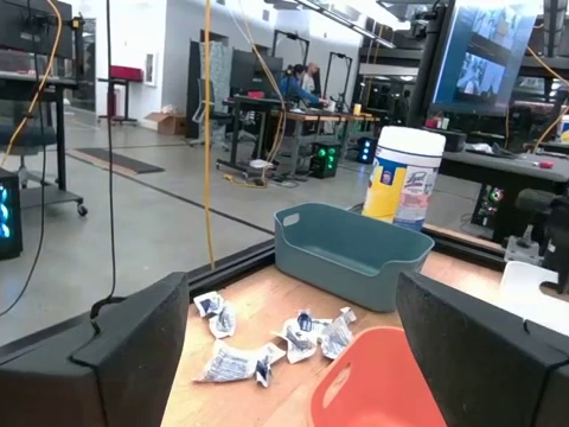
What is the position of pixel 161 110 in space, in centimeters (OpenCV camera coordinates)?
(-171.7, -142.9, 524.7)

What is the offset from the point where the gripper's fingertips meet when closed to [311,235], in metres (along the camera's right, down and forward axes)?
(0.040, 0.016, 0.523)

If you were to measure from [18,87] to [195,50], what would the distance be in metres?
3.247

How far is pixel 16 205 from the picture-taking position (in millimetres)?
1967

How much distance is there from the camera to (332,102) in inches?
184.18

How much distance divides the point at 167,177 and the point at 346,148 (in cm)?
282.3

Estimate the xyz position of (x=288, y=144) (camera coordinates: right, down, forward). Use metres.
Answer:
(0.039, -0.825, 4.612)

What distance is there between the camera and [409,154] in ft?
1.981

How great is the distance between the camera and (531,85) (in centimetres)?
363.4

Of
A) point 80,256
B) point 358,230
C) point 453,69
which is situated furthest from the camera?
point 80,256

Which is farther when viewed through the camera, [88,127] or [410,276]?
[88,127]

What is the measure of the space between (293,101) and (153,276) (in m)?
2.878

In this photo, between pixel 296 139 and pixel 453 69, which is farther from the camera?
pixel 296 139

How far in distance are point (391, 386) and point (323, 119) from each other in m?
3.970

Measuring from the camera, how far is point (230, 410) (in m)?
0.304

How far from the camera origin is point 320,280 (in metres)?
0.503

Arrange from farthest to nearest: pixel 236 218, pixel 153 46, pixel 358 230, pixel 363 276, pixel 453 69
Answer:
pixel 153 46
pixel 236 218
pixel 453 69
pixel 358 230
pixel 363 276

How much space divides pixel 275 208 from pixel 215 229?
819mm

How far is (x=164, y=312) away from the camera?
0.275 ft

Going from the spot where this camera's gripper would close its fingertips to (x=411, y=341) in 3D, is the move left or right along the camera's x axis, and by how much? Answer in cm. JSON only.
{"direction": "right", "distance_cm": 3.1}

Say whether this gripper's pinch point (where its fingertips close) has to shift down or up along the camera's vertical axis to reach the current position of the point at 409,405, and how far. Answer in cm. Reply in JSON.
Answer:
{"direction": "down", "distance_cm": 13.0}

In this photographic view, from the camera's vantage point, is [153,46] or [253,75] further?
[153,46]

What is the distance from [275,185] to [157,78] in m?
2.427

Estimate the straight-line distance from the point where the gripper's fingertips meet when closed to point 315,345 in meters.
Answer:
0.310

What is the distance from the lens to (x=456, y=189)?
448.0cm

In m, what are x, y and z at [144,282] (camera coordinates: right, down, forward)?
(-0.741, 0.365, 1.964)

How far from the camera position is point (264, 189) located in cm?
397.1
